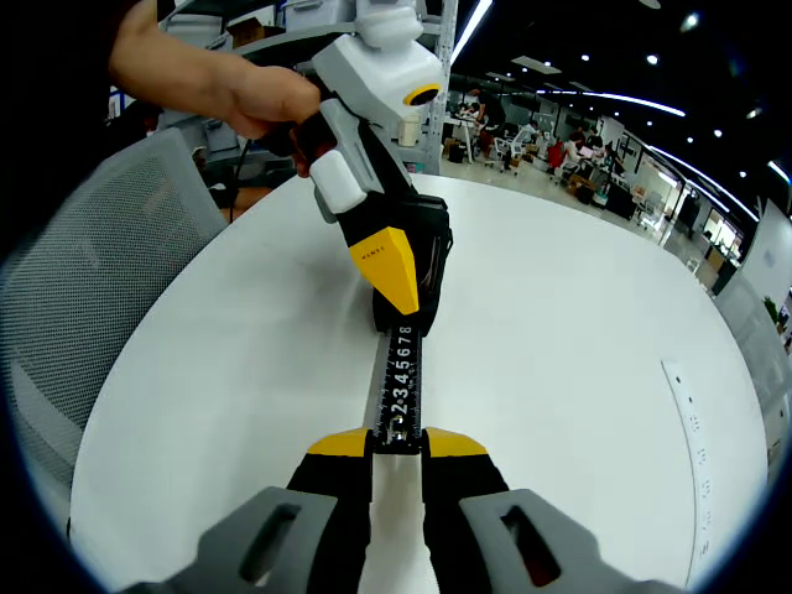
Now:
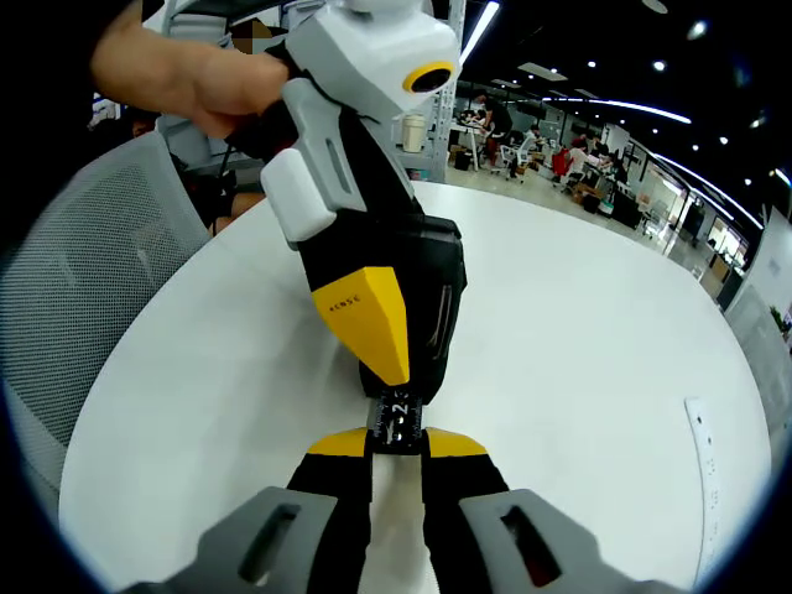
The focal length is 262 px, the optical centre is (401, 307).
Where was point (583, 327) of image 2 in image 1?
[559, 293]
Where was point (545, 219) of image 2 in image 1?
[530, 206]
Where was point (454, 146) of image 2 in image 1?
[448, 139]
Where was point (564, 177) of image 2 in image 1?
[559, 169]
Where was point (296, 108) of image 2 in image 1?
[333, 121]
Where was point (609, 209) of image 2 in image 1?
[603, 200]
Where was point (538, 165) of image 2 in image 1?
[533, 157]
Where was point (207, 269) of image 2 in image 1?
[226, 250]
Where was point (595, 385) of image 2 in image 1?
[569, 339]
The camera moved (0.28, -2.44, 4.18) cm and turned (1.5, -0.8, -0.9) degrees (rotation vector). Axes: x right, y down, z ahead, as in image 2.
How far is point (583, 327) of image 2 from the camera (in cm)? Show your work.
In image 1: (559, 293)
Lens distortion: too large to triangulate
Depth ≈ 20.4 cm
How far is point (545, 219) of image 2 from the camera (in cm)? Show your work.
In image 1: (530, 206)
Lens distortion: too large to triangulate
Depth ≈ 40.1 cm
